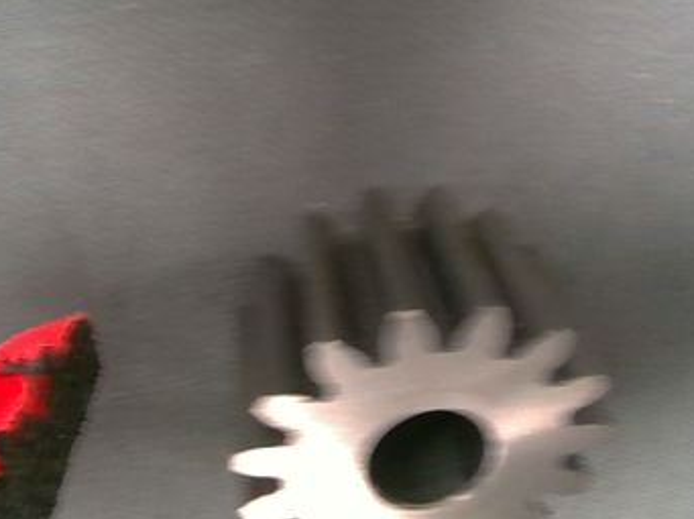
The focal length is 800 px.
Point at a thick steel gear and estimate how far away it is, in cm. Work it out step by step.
Location: (414, 456)
Edges: (249, 385), (607, 385)
Size in the image = 607 − 249 = 358 px
Physical size ≈ 3.9 cm
Depth = focal length × physical size / size in the image = 800 × 3.9 / 358 = 8.7 cm
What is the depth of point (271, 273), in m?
0.104
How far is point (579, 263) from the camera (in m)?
0.111
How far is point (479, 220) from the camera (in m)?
0.105
